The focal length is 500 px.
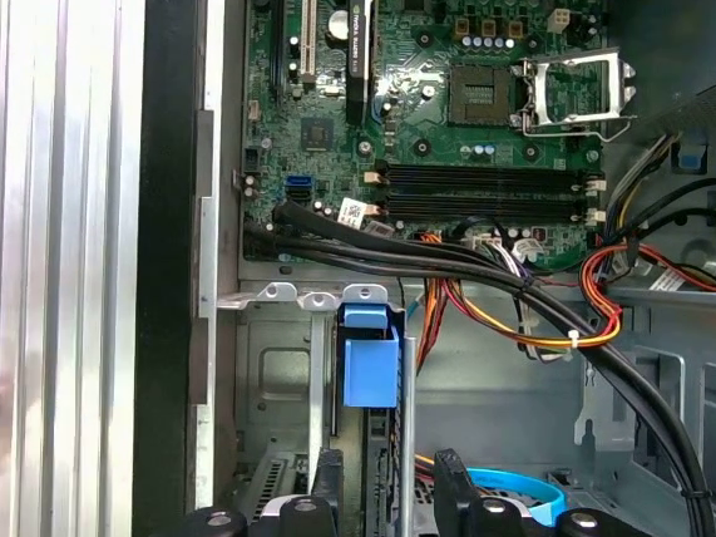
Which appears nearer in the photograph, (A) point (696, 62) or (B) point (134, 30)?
(A) point (696, 62)

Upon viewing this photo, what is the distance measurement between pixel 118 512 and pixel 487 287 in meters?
0.31

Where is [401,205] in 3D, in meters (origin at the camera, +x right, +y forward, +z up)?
(0.029, 0.328, 0.042)

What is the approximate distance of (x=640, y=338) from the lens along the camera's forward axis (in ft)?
0.97

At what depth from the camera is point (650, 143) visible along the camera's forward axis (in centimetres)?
34.5

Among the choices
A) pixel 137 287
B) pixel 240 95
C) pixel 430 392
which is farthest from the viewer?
pixel 430 392

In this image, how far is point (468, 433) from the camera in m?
0.35

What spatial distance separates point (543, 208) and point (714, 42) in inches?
4.99

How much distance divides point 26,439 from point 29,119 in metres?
0.22

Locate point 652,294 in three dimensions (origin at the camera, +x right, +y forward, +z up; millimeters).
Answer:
(165, 274, -14)

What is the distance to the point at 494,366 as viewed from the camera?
35.6 centimetres

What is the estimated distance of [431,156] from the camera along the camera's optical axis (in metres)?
0.34

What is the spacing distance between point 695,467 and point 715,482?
32 millimetres

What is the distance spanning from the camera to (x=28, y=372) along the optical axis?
0.34m

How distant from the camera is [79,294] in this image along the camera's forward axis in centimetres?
34.8

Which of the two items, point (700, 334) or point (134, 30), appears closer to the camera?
point (700, 334)

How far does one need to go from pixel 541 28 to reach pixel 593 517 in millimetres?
331

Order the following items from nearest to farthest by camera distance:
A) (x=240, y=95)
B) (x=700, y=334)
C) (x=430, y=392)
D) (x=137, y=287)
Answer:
(x=137, y=287)
(x=700, y=334)
(x=240, y=95)
(x=430, y=392)

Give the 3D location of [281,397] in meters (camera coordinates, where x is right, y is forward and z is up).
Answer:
(-0.053, 0.346, -0.090)

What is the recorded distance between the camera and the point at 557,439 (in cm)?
35.6

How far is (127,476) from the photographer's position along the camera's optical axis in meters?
0.35

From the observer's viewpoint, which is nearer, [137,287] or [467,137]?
[137,287]

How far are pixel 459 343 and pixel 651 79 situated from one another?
20.8 cm
